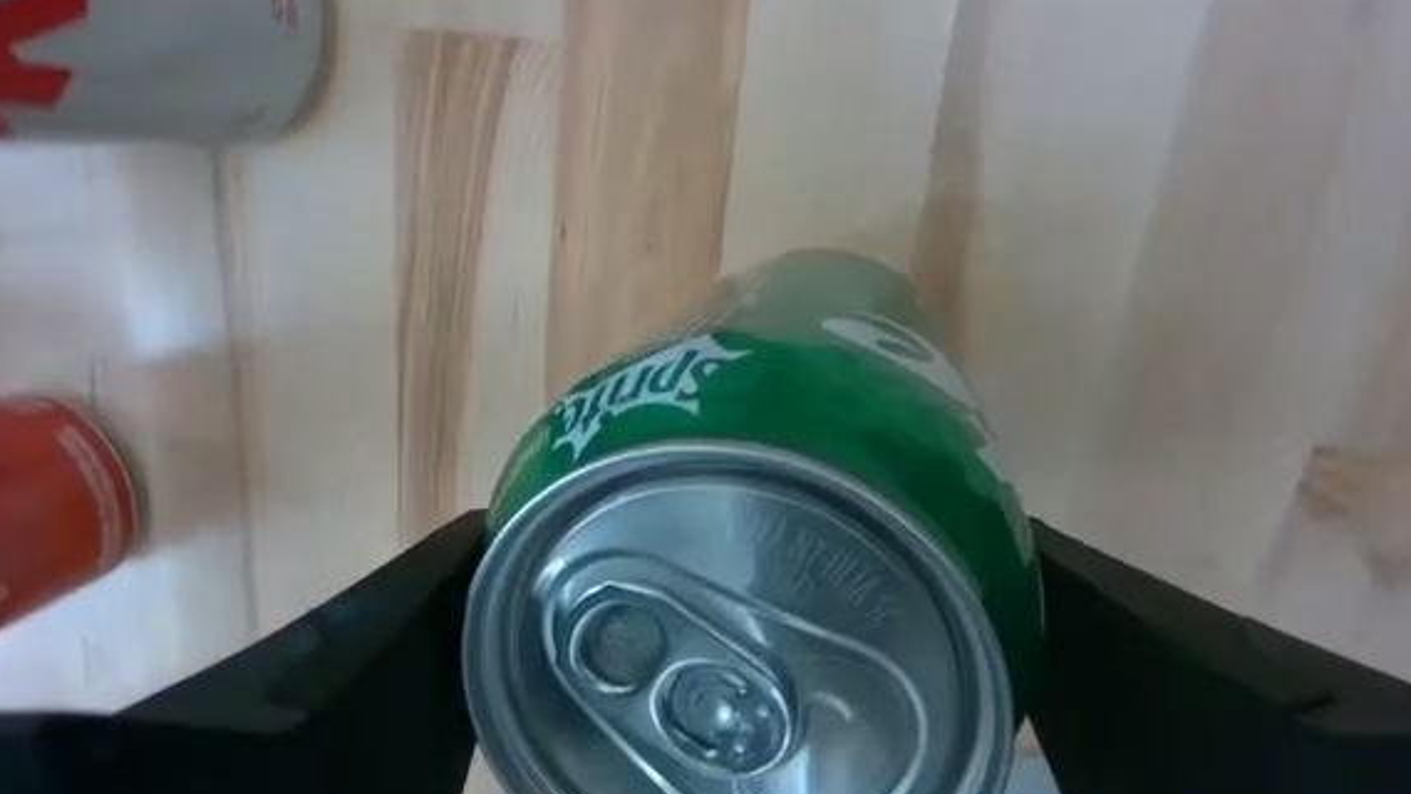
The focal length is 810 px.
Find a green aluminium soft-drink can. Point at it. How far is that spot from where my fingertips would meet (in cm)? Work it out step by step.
Where the fingertips would meet: at (748, 550), depth ≈ 11.0 cm
Green aluminium soft-drink can: at (752, 638), depth ≈ 7.8 cm
Ahead = object depth − fingertip depth = 7.8 − 11.0 = -3.2 cm
Right of the fingertips ≈ -0.3 cm
Down from the fingertips ≈ 0.3 cm
Total distance = √(ahead² + right² + down²) = √((-3.2)² + (-0.3)² + 0.3²) = 3.2 cm
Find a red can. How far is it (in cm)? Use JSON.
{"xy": [3, 477], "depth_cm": 22.1}
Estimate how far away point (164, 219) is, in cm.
22.6
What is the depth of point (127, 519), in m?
0.253
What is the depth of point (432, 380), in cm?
22.1
